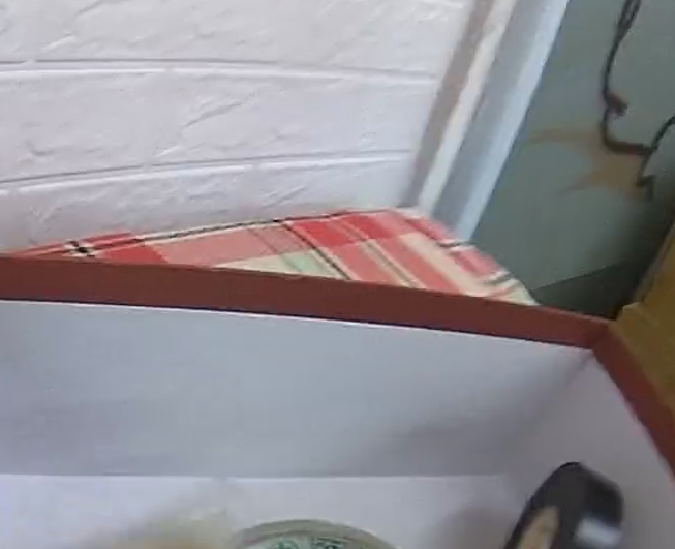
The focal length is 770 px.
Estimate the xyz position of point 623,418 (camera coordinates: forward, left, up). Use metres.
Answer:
(0.305, -0.122, -0.054)

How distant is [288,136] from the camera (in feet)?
1.76

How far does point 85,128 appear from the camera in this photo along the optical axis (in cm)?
40.9

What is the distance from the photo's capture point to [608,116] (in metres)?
0.88

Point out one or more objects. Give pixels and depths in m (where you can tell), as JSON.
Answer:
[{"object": "round white tin", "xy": [311, 544]}, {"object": "brown-rimmed cardboard box", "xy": [280, 291], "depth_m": 0.245}, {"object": "black tape roll", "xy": [559, 539], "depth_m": 0.267}]

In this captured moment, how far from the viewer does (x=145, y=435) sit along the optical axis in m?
0.26

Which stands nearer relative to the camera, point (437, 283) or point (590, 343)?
point (590, 343)

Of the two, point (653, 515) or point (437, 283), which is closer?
point (653, 515)

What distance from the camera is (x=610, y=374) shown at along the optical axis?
0.32 meters

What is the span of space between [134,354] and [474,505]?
18.5 centimetres

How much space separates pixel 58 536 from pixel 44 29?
0.25m

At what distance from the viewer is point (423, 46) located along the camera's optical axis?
1.930 feet

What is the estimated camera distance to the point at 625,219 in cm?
113.0

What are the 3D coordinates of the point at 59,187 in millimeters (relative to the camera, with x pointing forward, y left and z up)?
(417, 155, 52)

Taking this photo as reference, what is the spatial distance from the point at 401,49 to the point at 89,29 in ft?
0.87

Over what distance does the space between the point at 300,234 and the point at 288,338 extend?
0.23m

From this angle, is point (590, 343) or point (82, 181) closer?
point (590, 343)

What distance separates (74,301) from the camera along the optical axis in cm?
21.5
